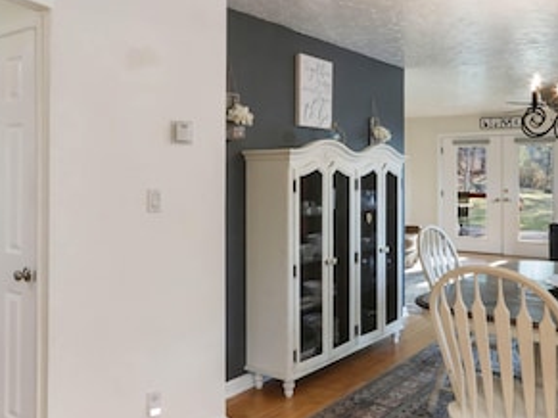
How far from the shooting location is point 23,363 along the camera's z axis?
2.68m

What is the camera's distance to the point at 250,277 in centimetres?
356

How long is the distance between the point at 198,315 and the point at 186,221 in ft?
1.55

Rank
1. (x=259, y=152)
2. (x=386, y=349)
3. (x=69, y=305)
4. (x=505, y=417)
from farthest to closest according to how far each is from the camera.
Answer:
(x=386, y=349) → (x=259, y=152) → (x=69, y=305) → (x=505, y=417)

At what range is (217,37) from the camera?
2923 millimetres

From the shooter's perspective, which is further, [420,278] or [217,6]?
[420,278]

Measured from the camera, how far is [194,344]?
2907 millimetres

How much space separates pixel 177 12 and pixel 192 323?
4.95ft

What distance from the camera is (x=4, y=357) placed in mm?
2778

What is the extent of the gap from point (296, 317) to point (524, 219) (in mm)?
6495

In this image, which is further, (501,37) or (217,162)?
(501,37)

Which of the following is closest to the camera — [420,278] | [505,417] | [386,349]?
[505,417]

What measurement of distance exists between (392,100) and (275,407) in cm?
284

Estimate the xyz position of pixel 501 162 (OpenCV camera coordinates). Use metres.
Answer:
(3.51, -0.74, 8.81)

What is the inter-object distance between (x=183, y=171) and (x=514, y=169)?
7.20 m

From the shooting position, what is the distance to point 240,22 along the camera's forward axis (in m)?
3.45

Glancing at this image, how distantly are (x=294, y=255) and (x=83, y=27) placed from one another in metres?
1.65

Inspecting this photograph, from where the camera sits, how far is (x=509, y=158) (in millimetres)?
8723

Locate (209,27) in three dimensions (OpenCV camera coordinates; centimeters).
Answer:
(-34, -91, 289)

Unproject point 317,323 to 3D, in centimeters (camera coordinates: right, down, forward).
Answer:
(25, 71, 363)

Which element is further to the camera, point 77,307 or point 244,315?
point 244,315

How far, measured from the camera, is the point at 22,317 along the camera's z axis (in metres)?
2.68

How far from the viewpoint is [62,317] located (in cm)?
254
